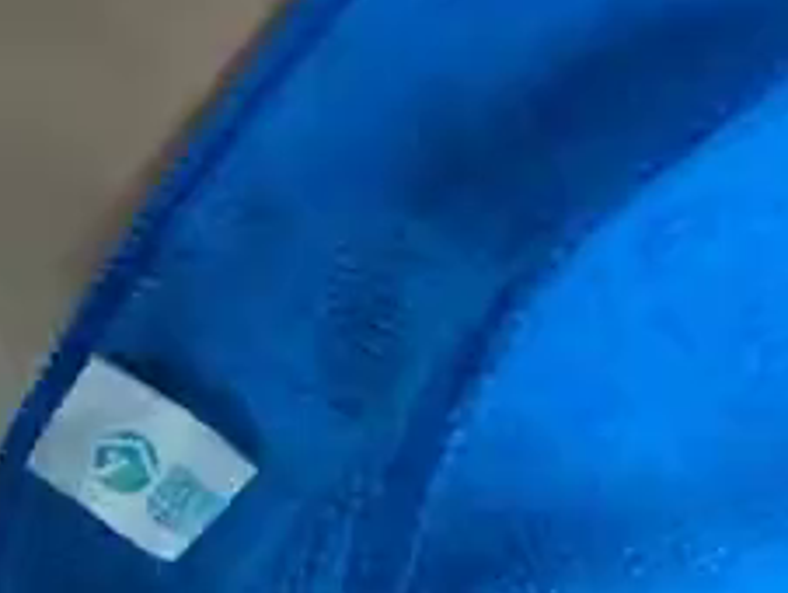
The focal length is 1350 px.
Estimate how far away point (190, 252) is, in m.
0.190
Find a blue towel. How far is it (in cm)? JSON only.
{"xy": [765, 280], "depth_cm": 19.0}
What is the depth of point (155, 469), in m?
0.206
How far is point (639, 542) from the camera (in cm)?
20.7
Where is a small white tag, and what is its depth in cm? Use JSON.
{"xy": [120, 448], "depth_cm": 20.3}
